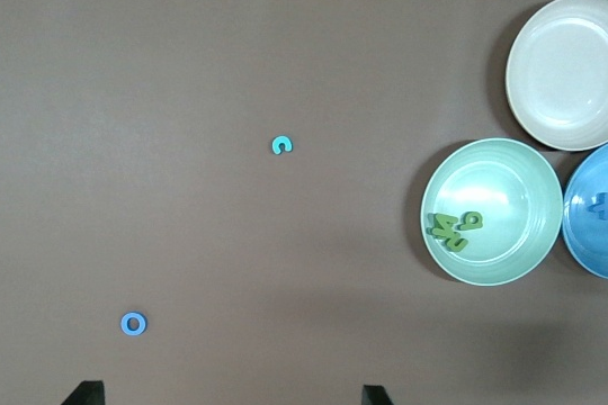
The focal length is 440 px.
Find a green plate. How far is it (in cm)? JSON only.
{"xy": [510, 186], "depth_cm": 59.8}
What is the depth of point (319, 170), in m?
0.58
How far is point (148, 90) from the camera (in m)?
0.56
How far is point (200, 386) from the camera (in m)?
0.61
